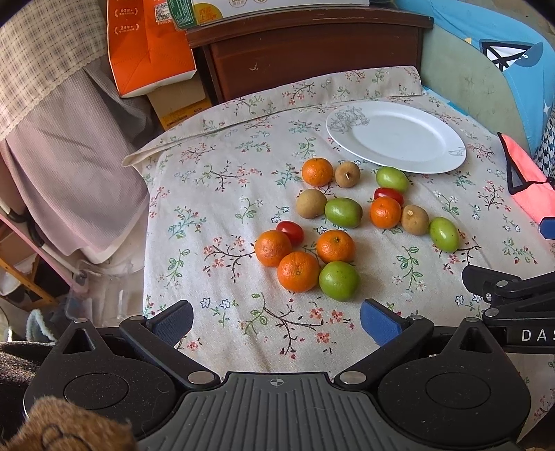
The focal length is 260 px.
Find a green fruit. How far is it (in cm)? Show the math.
Position in the image: (339, 281)
Edges: (320, 272), (356, 289)
Size in pixels = √((356 - 320)² + (289 - 272)²) = 40 px
Real size ≈ 3.0 cm
Depth = focal length × real size / size in pixels = 260 × 3.0 / 40 = 19.5 cm
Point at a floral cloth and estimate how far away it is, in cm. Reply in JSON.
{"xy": [215, 208], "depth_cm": 28.3}
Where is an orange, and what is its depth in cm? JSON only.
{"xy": [298, 271], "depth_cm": 19.2}
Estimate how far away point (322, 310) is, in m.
0.20
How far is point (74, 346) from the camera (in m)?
0.07
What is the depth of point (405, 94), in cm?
41.8
